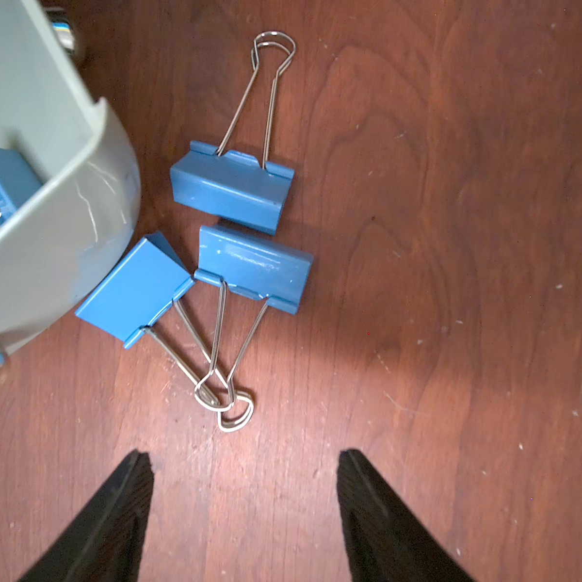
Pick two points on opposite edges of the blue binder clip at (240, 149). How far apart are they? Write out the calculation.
True size ≈ 8.6 cm
Edge pixels: (218, 215), (281, 32)
Apparent size = √((281 - 218)² + (215 - 32)²) = 194 px
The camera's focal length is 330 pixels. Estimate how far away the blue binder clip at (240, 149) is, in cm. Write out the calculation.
Depth = focal length · true size / apparent size = 330 · 8.6 / 194 = 14.6 cm
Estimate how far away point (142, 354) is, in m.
0.174
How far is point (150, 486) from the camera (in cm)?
8.3
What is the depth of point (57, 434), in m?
0.188
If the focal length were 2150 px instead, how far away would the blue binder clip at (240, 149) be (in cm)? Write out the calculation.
Depth = focal length · true size / apparent size = 2150 · 8.6 / 194 = 95.3 cm
